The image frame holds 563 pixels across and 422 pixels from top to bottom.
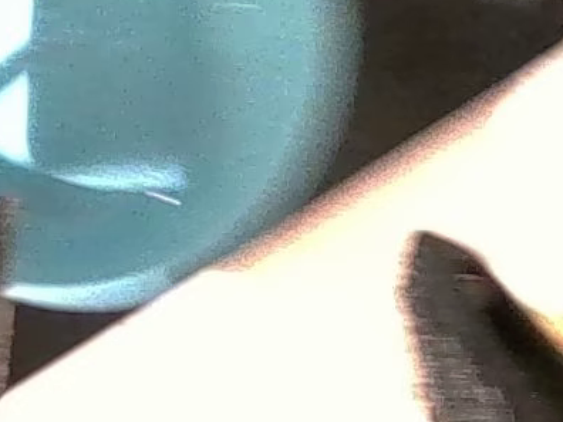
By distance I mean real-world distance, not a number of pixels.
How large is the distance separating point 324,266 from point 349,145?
3.6 cm

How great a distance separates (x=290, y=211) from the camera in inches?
10.66

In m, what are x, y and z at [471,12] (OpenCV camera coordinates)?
(0.052, -0.056, 0.281)

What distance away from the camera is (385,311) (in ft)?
0.936

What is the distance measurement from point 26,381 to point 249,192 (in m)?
0.084

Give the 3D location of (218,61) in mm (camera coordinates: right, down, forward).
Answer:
(-17, -38, 243)

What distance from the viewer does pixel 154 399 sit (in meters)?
0.265

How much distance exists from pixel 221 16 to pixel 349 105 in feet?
0.162

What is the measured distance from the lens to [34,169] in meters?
0.237

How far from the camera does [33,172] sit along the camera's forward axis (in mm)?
237

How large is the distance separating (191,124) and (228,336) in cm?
6.4

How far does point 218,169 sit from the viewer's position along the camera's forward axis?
0.794 feet

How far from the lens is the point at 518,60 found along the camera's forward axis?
0.290 metres

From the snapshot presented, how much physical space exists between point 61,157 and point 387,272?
104mm

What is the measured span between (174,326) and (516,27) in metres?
0.133

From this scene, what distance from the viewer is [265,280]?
0.893 feet

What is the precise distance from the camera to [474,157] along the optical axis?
29.1cm

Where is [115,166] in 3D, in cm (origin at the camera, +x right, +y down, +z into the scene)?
(-4.5, -1.2, 24.3)
